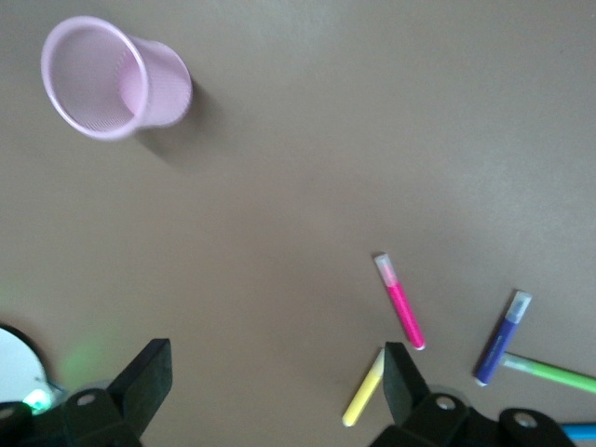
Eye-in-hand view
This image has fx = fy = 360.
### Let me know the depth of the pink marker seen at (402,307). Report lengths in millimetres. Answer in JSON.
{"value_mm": 423}

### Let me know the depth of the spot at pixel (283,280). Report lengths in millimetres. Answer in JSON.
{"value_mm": 438}

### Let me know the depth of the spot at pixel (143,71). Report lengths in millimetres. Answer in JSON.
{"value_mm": 279}

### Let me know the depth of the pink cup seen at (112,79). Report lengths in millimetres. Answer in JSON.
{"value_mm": 363}

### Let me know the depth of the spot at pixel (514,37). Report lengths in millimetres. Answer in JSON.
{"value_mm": 326}

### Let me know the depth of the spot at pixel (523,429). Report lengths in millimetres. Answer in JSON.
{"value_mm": 93}

